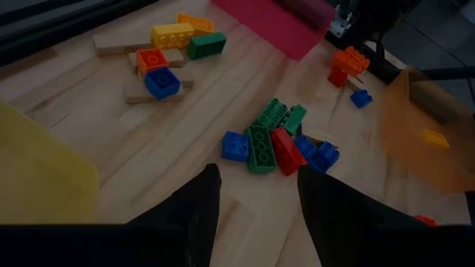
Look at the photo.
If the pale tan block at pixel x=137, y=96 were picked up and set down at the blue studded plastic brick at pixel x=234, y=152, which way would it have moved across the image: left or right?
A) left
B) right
B)
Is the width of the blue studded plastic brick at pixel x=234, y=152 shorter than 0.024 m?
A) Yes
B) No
B)
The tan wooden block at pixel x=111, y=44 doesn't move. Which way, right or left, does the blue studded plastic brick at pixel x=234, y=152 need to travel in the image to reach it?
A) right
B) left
B)
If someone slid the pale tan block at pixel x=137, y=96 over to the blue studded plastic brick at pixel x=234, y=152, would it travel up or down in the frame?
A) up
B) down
B)
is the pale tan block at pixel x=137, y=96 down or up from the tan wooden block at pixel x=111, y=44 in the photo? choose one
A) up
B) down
B)
